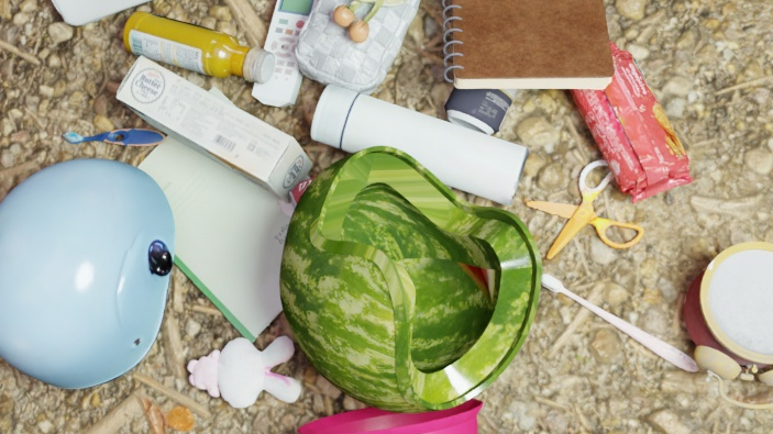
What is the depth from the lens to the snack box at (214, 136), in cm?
112.3
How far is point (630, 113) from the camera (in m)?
1.01
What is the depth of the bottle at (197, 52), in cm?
117.5
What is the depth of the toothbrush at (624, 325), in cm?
104.1
